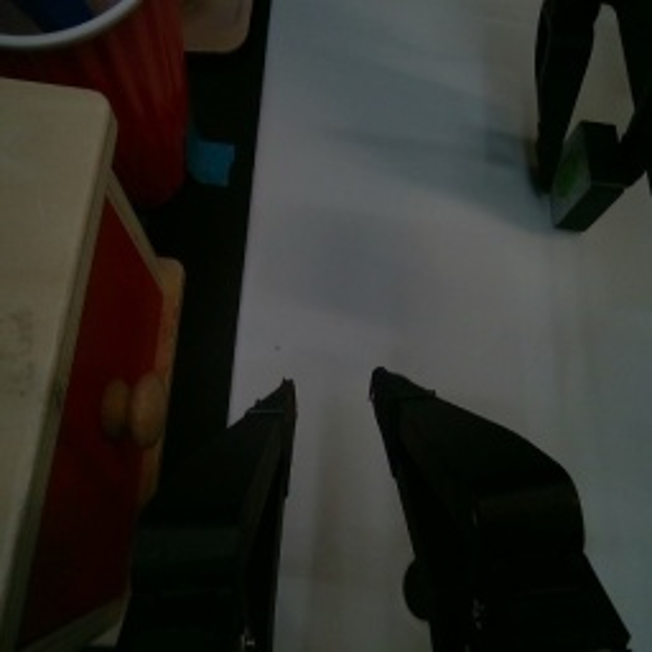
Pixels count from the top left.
Operator: How far off is the surface at column 332, row 627 from the surface at column 497, row 118? Answer in cm. Leave out the unit.
Robot: 27.7
Operator: hey which is further back, the surface at column 592, row 136 or the surface at column 385, row 131
Robot: surface at column 385, row 131
Operator: Report the depth value at the surface at column 431, row 85. Answer in cm. Leave out the unit.
Robot: 29.5
Operator: What depth does the camera see the surface at column 497, row 118 at? Answer in cm. Leave out the unit.
Robot: 28.9
